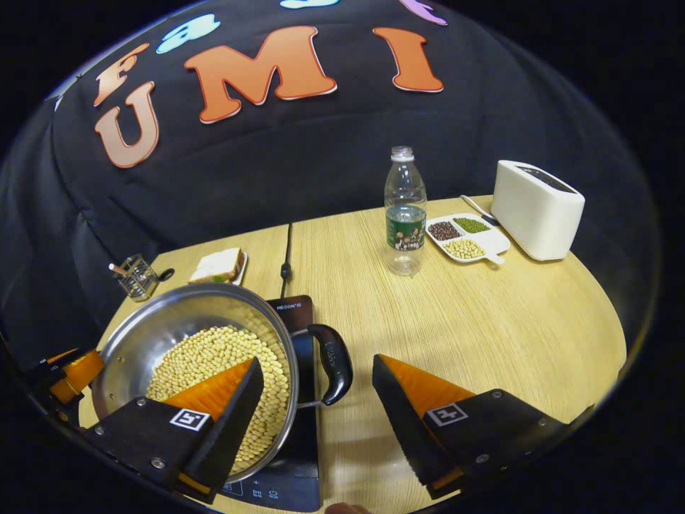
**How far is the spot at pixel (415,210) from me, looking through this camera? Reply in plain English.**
The estimated depth of the spot at pixel (415,210) from the camera is 0.302 metres.

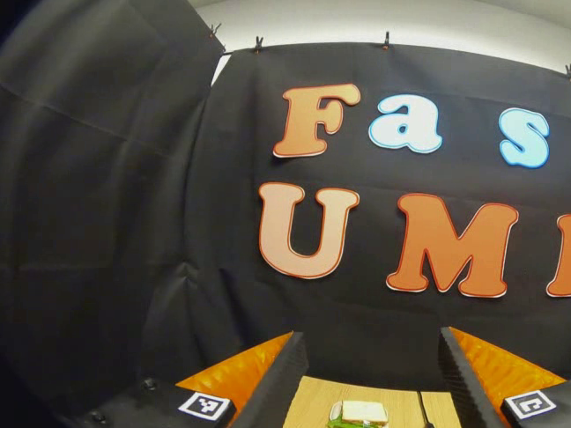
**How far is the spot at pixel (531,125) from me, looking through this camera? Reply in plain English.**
The estimated depth of the spot at pixel (531,125) from the camera is 0.586 metres.

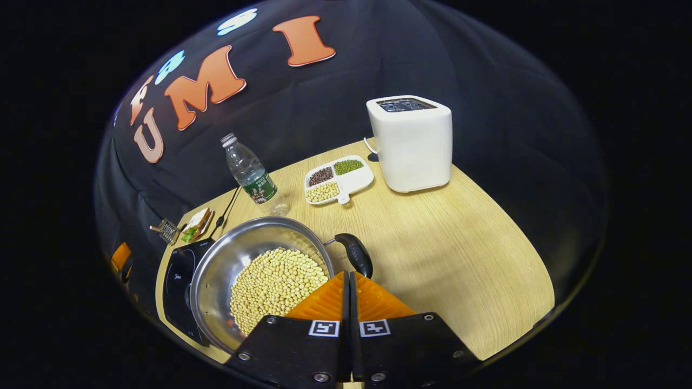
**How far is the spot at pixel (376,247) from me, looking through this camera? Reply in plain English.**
The estimated depth of the spot at pixel (376,247) from the camera is 0.236 metres.

